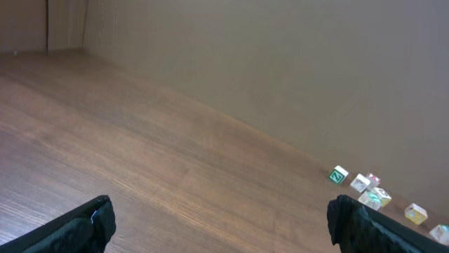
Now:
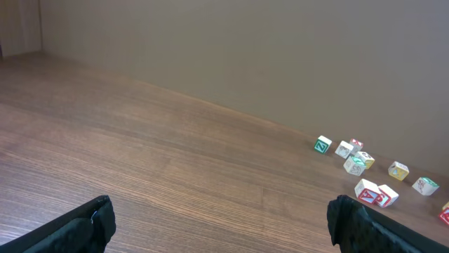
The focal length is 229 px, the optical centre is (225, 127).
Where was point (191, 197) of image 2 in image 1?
[205, 210]
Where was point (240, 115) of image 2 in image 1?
[259, 134]
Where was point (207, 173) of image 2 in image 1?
[222, 188]
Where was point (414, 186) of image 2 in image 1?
[431, 233]
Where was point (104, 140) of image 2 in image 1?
[130, 142]
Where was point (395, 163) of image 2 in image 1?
[413, 205]
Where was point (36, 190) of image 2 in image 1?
[65, 181]
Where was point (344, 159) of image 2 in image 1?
[360, 193]
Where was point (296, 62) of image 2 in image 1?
[321, 90]
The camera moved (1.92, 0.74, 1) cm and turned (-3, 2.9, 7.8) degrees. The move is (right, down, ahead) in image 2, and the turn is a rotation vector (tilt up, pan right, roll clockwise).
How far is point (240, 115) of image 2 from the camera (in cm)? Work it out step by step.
Same point in image 1: (259, 134)
Lens distortion: small
Corrected for the turn = (259, 134) rotated by (3, -2.9, -7.8) degrees = (247, 118)
Disparity in x = 247 − 240 = 7 px, too small to triangulate
Depth by eye ≈ 61.6 cm
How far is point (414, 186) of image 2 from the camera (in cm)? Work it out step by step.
Same point in image 1: (431, 233)
Lens distortion: small
Corrected for the turn = (431, 233) rotated by (3, -2.9, -7.8) degrees = (418, 189)
Disparity in x = 418 − 414 = 4 px, too small to triangulate
Depth by eye ≈ 54.2 cm
